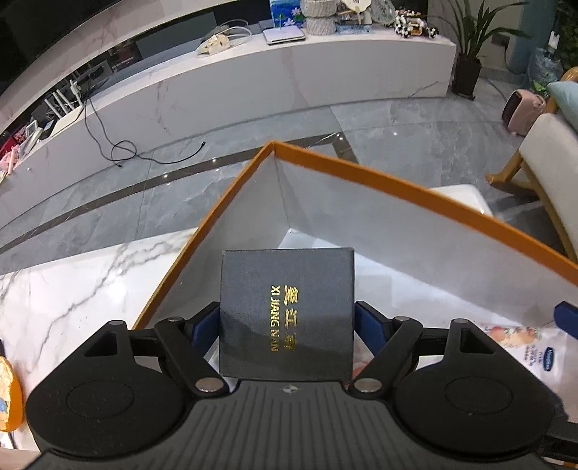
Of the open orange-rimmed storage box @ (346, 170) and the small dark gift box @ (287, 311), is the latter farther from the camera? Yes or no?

No

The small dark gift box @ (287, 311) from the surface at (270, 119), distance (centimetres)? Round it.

107 cm

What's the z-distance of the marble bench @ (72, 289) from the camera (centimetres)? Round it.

28 cm

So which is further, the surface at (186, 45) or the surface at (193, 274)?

The surface at (186, 45)

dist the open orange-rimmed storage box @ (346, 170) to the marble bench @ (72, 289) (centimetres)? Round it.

37 cm

